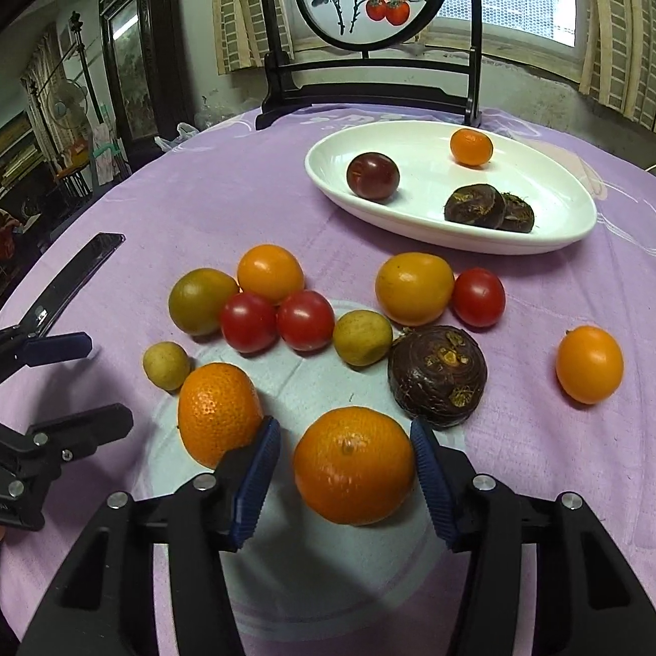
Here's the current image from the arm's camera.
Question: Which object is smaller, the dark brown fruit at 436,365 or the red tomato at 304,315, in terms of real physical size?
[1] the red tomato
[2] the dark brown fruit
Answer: 1

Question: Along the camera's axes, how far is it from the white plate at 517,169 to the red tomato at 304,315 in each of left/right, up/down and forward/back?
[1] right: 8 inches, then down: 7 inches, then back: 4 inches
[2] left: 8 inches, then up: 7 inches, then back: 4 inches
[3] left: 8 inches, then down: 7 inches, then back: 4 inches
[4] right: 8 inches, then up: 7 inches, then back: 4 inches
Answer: 3

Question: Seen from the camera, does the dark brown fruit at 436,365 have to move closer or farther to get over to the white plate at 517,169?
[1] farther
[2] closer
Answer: 1

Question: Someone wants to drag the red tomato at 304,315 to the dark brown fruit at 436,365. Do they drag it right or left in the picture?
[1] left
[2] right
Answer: 2

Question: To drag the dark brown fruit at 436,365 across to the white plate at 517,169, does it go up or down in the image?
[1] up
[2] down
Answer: 1

